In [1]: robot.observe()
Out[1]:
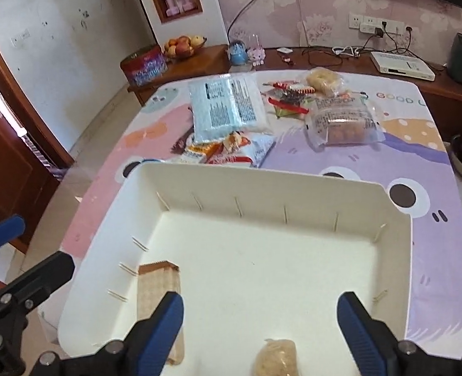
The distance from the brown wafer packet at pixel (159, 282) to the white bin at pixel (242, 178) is 156 millimeters.
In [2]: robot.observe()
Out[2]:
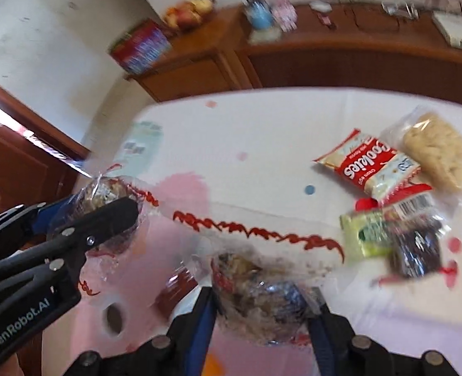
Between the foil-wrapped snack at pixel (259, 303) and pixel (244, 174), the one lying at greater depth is pixel (244, 174).
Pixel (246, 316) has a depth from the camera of 94 millimeters.
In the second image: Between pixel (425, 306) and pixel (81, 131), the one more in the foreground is pixel (425, 306).
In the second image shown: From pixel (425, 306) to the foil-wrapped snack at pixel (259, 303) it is 169 millimeters.
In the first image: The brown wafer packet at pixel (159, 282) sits 281 millimeters from the camera.
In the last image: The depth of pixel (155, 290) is 266 millimeters.
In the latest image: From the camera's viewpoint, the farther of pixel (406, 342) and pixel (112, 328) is pixel (112, 328).
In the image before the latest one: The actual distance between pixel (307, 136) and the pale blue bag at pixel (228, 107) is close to 141 millimeters.
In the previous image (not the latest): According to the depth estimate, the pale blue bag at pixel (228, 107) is 422 millimeters from the camera.
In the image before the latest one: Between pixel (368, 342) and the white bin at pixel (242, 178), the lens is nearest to pixel (368, 342).
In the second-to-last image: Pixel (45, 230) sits 1563 millimeters from the camera.
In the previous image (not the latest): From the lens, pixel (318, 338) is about 209 millimeters away.
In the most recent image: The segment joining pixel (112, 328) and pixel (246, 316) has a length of 276 millimeters.
